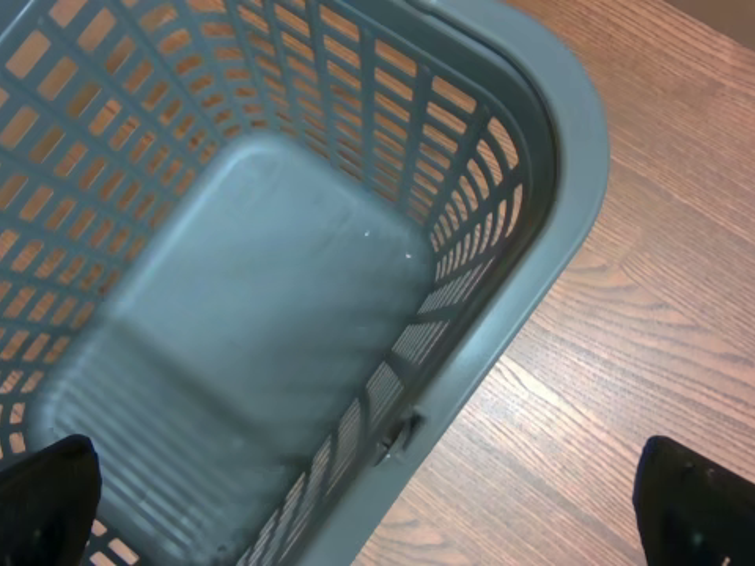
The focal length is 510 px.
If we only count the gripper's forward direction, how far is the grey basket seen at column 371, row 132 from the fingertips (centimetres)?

29.2

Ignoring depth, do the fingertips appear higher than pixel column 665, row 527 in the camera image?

yes

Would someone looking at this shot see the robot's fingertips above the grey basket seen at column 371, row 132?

no

